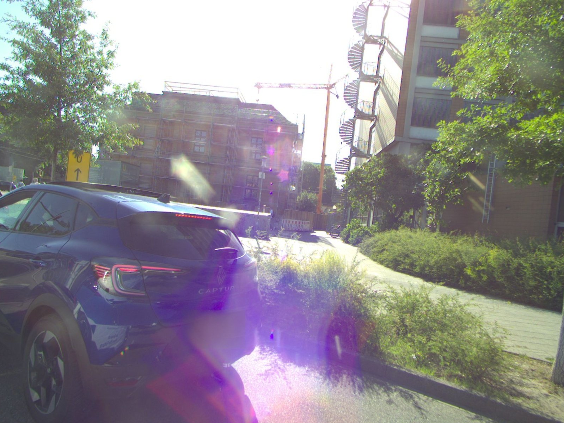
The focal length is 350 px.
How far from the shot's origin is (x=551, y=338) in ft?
18.9

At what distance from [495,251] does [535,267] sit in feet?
3.50

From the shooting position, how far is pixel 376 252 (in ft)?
48.1

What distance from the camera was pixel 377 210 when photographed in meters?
29.6

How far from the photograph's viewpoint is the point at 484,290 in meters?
9.25

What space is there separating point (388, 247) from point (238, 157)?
27.0 m

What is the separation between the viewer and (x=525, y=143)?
3888 mm

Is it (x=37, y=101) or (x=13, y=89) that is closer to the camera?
(x=37, y=101)

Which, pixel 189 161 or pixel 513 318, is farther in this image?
pixel 189 161

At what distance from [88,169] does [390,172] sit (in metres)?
17.6

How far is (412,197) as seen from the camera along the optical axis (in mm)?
23501

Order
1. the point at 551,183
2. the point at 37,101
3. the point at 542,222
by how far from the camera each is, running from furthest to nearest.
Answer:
the point at 542,222 > the point at 37,101 > the point at 551,183

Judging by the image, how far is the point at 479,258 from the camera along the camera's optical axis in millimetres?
9711

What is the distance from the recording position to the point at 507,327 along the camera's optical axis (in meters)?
6.11

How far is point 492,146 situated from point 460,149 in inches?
13.8

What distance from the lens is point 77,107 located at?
9661 mm

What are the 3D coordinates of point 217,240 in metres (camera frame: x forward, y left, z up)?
(2.83, 0.53, -0.23)

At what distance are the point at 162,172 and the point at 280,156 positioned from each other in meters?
13.3

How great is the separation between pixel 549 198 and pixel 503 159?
15413mm

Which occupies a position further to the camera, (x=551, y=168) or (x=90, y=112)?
(x=90, y=112)

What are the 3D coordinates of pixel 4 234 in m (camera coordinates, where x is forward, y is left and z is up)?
(2.96, 2.44, -0.19)

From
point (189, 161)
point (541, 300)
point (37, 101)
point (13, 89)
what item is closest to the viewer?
point (541, 300)

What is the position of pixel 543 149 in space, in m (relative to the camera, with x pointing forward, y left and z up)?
(4.03, -2.92, 0.66)
